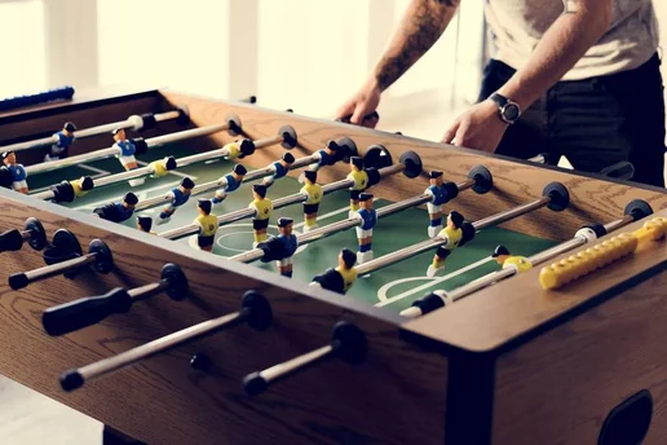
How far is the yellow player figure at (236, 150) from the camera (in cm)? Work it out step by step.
Edge pixels: (225, 154), (254, 143)
Real size ≈ 6.3 cm
Size in the image = √((254 − 225)² + (154 − 143)²) = 31 px
Focal length ≈ 1150 px
Distance = focal length × real size ÷ size in the image = 1150 × 6.3 ÷ 31 = 233.7 cm
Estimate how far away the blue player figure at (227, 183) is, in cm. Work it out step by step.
Edge pixels: (211, 200), (245, 168)
Real size ≈ 8.8 cm
Size in the image = √((245 − 211)² + (200 − 168)²) = 47 px
Distance = focal length × real size ÷ size in the image = 1150 × 8.8 ÷ 47 = 215.3 cm
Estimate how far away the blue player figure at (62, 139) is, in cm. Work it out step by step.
Edge pixels: (69, 121), (50, 160)
Real size ≈ 9.0 cm
Size in the image = √((69 − 50)² + (160 − 121)²) = 43 px
Distance = focal length × real size ÷ size in the image = 1150 × 9.0 ÷ 43 = 240.7 cm
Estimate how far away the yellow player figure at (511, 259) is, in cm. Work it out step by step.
Edge pixels: (494, 249), (531, 268)
Real size ≈ 6.2 cm
Size in the image = √((531 − 494)² + (268 − 249)²) = 42 px
Distance = focal length × real size ÷ size in the image = 1150 × 6.2 ÷ 42 = 169.8 cm
